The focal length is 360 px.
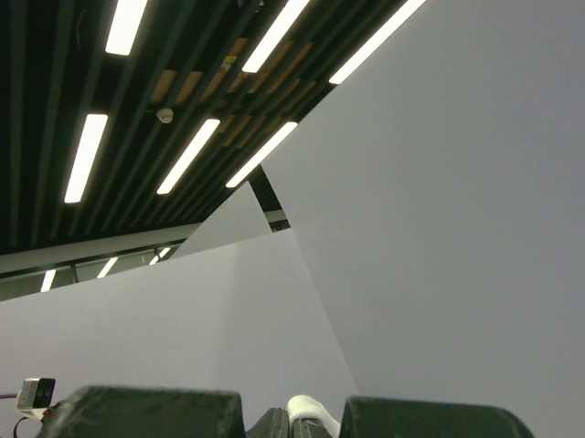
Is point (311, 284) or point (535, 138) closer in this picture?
point (535, 138)

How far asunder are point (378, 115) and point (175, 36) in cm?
181.2

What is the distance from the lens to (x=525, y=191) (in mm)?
678

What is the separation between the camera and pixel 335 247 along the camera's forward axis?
1088 mm

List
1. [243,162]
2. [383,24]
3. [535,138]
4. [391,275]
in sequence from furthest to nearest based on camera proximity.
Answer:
[243,162] > [383,24] > [391,275] > [535,138]

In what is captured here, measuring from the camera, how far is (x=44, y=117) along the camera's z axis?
2.543 metres

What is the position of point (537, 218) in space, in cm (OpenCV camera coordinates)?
(46.6, 0.1, 67.3)

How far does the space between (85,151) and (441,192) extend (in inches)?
119.09

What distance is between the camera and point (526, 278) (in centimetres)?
70.9

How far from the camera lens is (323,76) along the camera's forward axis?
3.358m

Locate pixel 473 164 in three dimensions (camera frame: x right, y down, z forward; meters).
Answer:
(0.376, -0.109, 0.734)

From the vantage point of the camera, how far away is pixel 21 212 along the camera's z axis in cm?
342.6

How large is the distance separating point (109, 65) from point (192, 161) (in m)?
1.449

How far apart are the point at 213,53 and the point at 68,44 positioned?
0.922m

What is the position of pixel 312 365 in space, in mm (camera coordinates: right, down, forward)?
(63, 435, 1055)

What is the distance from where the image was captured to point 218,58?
101.79 inches

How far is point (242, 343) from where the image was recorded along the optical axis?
0.971 meters

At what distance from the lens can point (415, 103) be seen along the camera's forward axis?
79.7cm

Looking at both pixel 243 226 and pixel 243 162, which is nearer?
pixel 243 226

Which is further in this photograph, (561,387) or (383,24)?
(383,24)

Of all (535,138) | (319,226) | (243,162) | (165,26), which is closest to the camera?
(535,138)

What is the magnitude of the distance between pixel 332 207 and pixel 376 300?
0.293 meters

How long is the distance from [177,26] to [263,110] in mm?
1406
